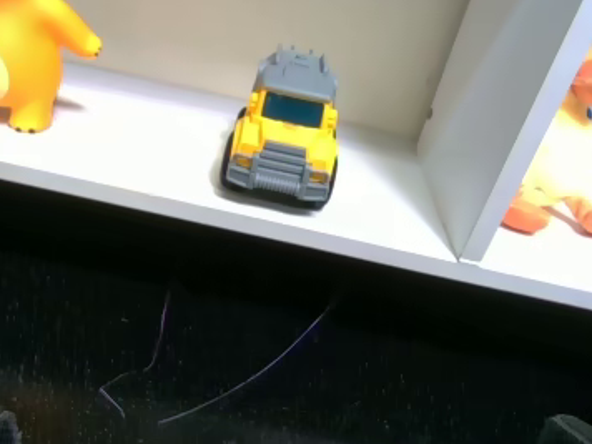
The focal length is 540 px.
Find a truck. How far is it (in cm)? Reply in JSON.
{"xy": [280, 157], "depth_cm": 27.0}
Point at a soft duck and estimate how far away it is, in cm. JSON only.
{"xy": [564, 168], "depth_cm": 33.6}
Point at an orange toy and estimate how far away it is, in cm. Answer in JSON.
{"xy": [10, 19], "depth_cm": 28.6}
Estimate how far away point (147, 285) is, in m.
0.374
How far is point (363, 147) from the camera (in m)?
0.408
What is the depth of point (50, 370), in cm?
29.6
